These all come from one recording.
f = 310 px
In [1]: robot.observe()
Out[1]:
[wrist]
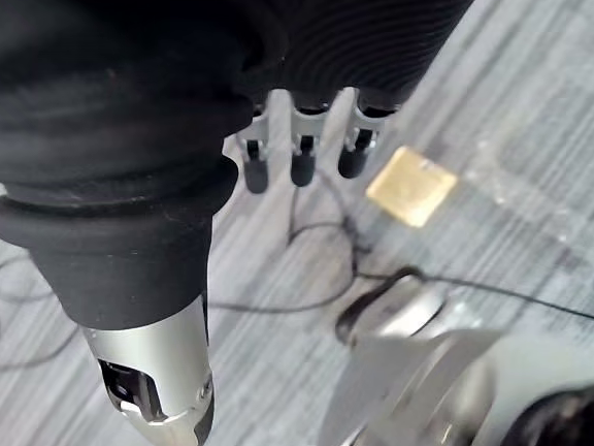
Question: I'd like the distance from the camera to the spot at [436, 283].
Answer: approx. 55.9 centimeters

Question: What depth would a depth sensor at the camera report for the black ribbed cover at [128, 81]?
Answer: approx. 4.5 centimeters

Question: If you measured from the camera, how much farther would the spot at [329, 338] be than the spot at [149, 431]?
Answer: approx. 41.2 centimeters

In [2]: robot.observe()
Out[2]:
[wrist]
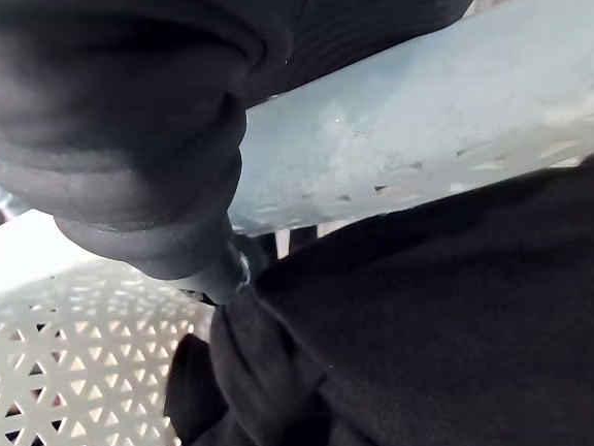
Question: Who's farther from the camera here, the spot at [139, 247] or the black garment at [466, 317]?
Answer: the black garment at [466, 317]

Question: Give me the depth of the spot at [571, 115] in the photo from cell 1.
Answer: approx. 55.1 centimeters

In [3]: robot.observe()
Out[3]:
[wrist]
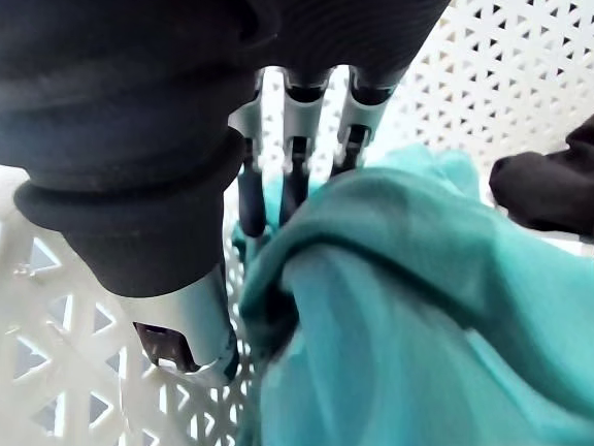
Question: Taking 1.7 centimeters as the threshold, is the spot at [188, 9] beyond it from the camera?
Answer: yes

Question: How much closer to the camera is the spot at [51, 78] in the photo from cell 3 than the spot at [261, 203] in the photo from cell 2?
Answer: 6.1 centimeters

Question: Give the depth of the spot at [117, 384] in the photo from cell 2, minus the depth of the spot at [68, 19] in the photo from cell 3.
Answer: 15.1 centimeters

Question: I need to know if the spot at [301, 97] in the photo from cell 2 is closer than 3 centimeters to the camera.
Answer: no

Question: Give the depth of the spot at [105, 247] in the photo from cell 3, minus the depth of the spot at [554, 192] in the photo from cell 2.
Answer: -3.7 centimeters

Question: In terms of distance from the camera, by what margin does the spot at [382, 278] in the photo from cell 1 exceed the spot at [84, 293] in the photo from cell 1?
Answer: approx. 49.9 centimeters

